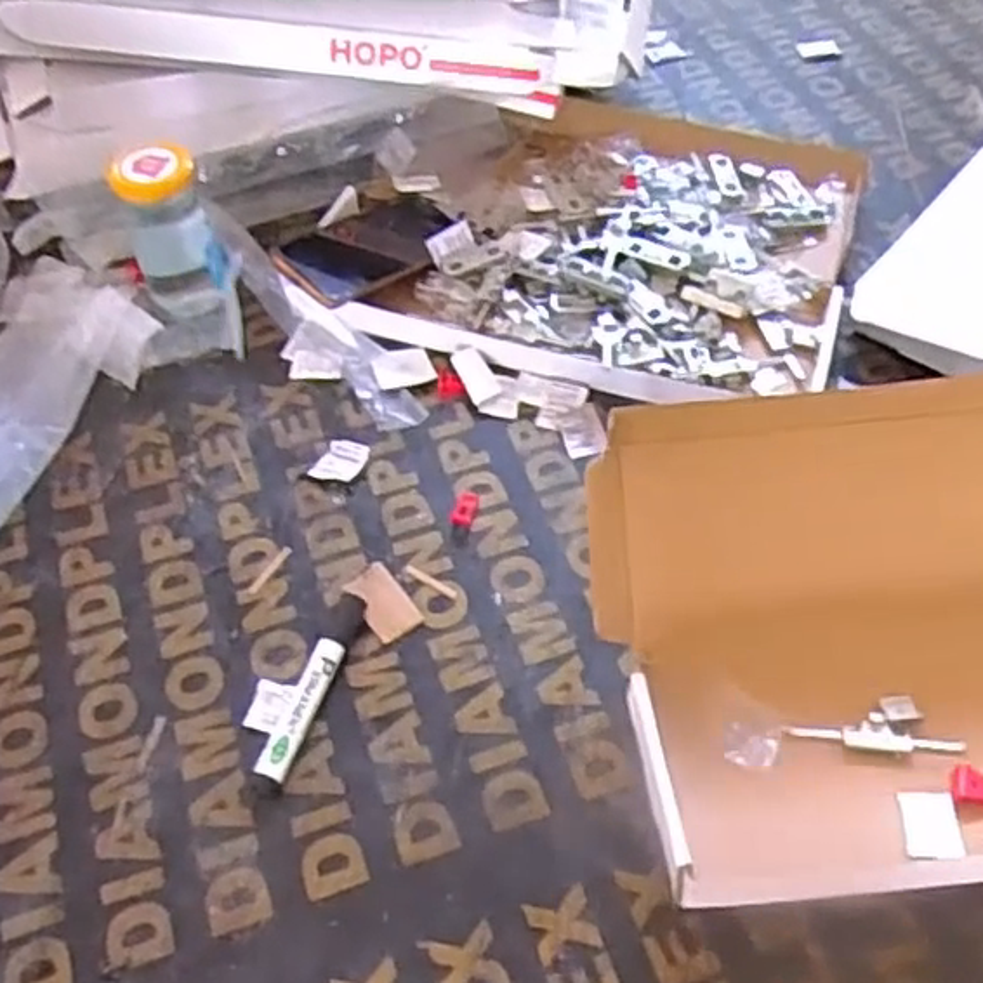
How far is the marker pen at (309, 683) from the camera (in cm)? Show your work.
Edges: (357, 596), (259, 789)
True span across the view ~ 12.9 cm
Apparent span = sqrt((357 - 259)**2 + (789 - 596)**2) = 216 px
Focal length ~ 1040 px
Depth = focal length * true span / apparent span = 1040 * 12.9 / 216 = 62.1 cm
